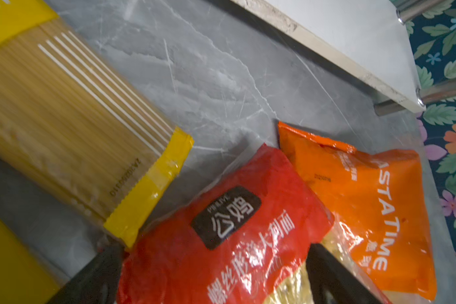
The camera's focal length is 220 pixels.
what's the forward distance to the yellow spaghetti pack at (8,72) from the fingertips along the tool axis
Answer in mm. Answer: approximately 65 millimeters
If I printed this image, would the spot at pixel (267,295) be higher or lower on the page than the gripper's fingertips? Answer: lower
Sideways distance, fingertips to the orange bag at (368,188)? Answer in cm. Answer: right: 15.8 centimeters
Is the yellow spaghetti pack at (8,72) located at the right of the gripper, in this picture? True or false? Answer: false
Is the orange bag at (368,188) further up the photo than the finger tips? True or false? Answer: true
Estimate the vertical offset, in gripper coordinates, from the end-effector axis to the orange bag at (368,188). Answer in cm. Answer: down: 6.8 centimeters
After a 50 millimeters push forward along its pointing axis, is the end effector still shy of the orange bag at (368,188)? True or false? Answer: true
